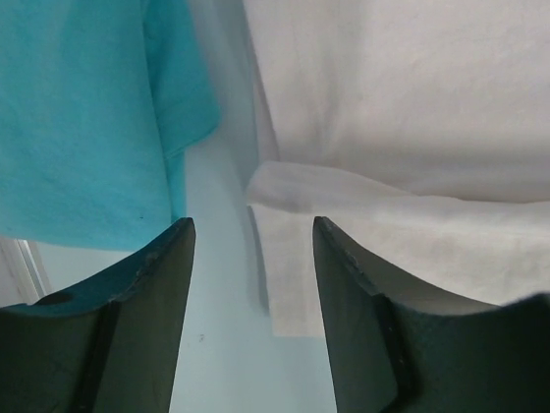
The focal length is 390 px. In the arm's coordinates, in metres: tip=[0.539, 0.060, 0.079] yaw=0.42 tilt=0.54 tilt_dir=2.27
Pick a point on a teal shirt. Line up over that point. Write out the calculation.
Teal shirt: pixel (48, 88)
Where the gripper would land: (261, 195)
Offset right in the picture ≈ -0.100 m
Offset up in the picture ≈ 0.045 m
Picture right, in the arm's axes = (cos(yaw), sin(yaw)) = (cos(0.42), sin(0.42)) = (0.913, 0.408)
Picture up, in the arm's axes = (-sin(yaw), cos(yaw)) = (-0.408, 0.913)
Move = offset right × picture right + offset up × picture up = -0.100 × (0.913, 0.408) + 0.045 × (-0.408, 0.913) = (-0.110, 0.000) m
New position = tip + move = (0.539, 0.060) + (-0.110, 0.000) = (0.429, 0.060) m
Distance to move = √((-0.110)² + 0.000²) = 0.110 m
Lined up to begin with (within 0.02 m)? 0.110 ≥ 0.02, so no
